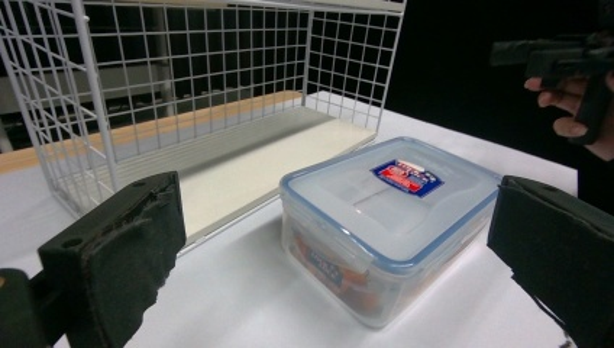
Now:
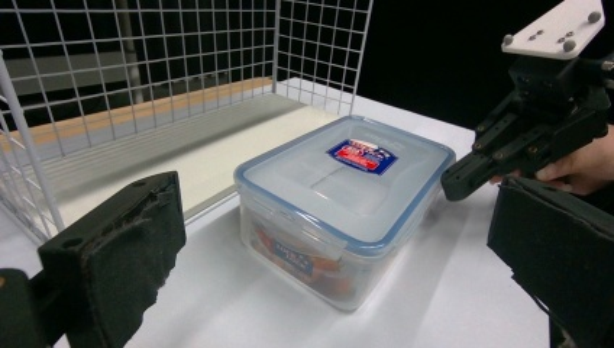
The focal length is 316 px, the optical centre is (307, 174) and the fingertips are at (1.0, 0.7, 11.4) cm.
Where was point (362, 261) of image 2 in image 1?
[390, 279]
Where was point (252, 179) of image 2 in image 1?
[296, 188]
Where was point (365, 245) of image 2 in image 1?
[393, 263]
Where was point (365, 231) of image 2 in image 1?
[396, 249]
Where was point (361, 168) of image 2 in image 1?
[402, 189]
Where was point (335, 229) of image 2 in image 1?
[365, 244]
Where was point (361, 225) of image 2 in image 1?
[393, 243]
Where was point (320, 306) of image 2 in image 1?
[347, 319]
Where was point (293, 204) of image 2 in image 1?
[330, 216]
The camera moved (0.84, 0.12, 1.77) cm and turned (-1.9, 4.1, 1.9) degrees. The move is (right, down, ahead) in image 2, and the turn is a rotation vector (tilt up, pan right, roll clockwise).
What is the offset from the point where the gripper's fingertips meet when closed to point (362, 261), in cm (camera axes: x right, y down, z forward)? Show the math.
In image 1: (390, 279)
Lens distortion: small
Corrected for the turn = (390, 279) rotated by (1.9, -4.1, -1.9) degrees = (369, 264)
Parallax in x = 369 − 362 = 7 px, too small to triangulate
Depth ≈ 18.7 cm
Right of the camera = (x − centre x) × depth ÷ focal length = (362 − 307) × 18.7 ÷ 316 = 3.3 cm
Down from the camera = (y − centre y) × depth ÷ focal length = (261 − 174) × 18.7 ÷ 316 = 5.1 cm
Offset = (right, down, depth) − fingertips = (3.3, 5.1, 18.7) − (1.0, 0.7, 11.4) = (2.3, 4.4, 7.3) cm
Between the fingers? no
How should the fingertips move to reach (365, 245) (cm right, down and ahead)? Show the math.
In image 1: (393, 263)
Lens distortion: small
Corrected for the turn = (393, 263) rotated by (1.9, -4.1, -1.9) degrees = (371, 248)
Parallax in x = 371 − 365 = 6 px, too small to triangulate
Depth ≈ 18.5 cm
Right of the camera = (x − centre x) × depth ÷ focal length = (365 − 307) × 18.5 ÷ 316 = 3.4 cm
Down from the camera = (y − centre y) × depth ÷ focal length = (245 − 174) × 18.5 ÷ 316 = 4.2 cm
Offset = (right, down, depth) − fingertips = (3.4, 4.2, 18.5) − (1.0, 0.7, 11.4) = (2.4, 3.5, 7.1) cm
Between the fingers? no
